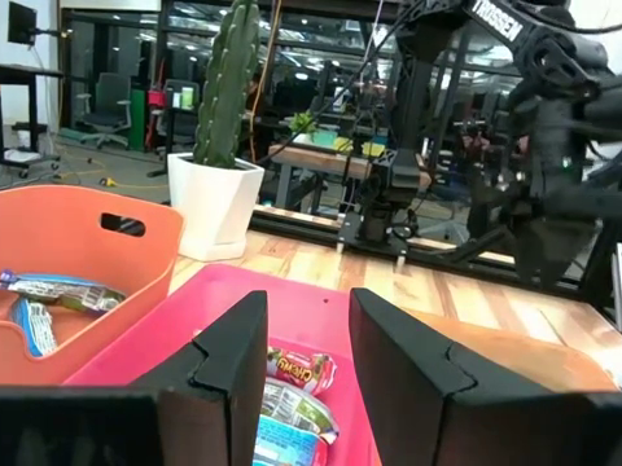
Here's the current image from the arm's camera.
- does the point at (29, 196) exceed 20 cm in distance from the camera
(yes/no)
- Yes.
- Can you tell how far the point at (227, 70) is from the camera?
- 59 cm.
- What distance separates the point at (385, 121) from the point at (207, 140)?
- 32 cm.
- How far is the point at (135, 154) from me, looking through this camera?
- 469 cm.
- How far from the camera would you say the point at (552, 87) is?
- 48 cm.
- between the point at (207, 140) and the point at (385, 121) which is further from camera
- The point at (385, 121).
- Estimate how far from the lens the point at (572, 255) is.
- 47 cm.
